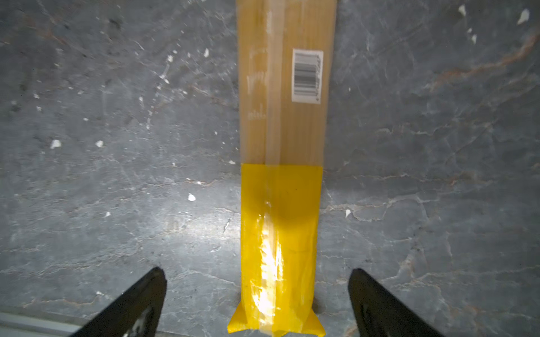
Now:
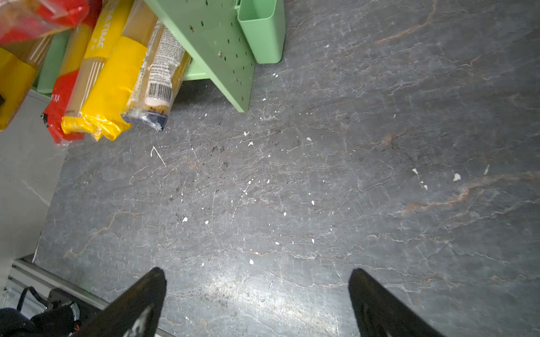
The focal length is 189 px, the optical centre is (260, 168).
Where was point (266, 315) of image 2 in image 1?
[223, 267]
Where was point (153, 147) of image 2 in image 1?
out of view
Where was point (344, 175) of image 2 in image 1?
[345, 28]
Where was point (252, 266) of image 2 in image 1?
[194, 203]
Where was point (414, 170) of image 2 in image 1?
[461, 9]
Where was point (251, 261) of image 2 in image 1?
[192, 196]
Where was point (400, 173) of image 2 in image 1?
[438, 16]
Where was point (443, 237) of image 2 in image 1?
[483, 119]
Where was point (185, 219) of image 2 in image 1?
[55, 143]
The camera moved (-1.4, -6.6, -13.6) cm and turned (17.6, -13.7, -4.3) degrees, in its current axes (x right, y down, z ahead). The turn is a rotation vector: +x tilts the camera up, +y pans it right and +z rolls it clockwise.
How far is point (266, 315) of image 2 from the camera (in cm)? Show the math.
Match in image 1: (223, 267)
Lens distortion: small, but non-square pixels can throw off triangulation
Depth by eye ≈ 30.1 cm
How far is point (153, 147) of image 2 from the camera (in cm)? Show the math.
Match in image 1: out of view, so can't triangulate
Depth by eye ≈ 45.5 cm
